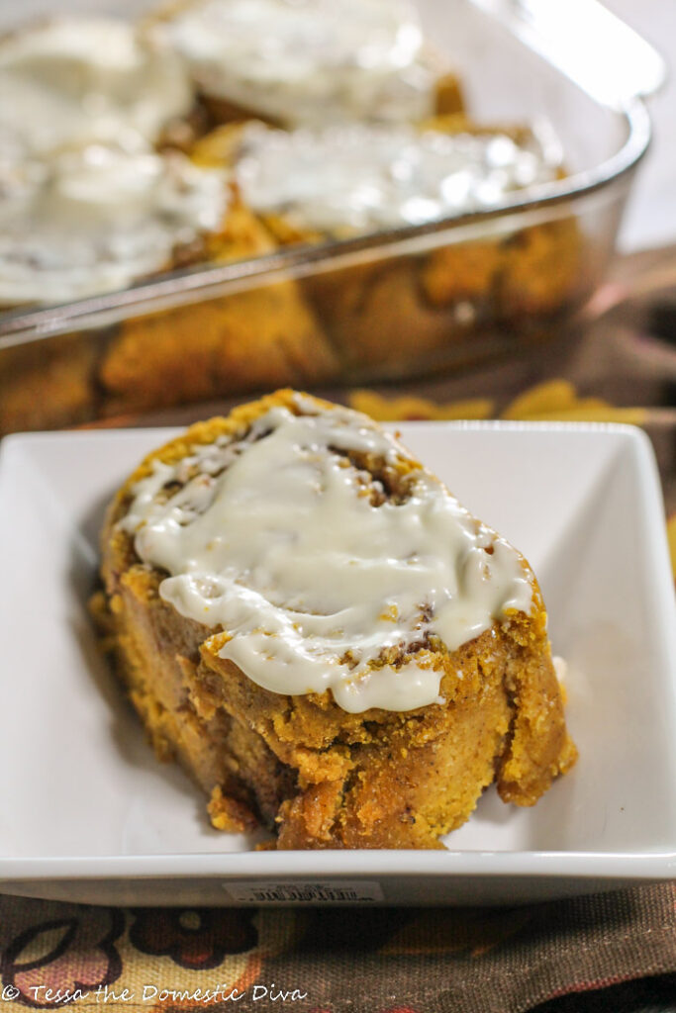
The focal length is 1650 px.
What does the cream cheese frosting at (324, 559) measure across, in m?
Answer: about 0.058 m
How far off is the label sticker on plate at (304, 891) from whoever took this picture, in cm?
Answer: about 31.3 cm
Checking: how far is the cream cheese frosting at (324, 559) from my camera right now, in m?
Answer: about 0.335 m
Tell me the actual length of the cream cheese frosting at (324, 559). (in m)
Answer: about 0.084 m
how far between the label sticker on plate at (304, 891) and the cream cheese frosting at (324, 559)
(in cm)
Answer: about 6.6 cm
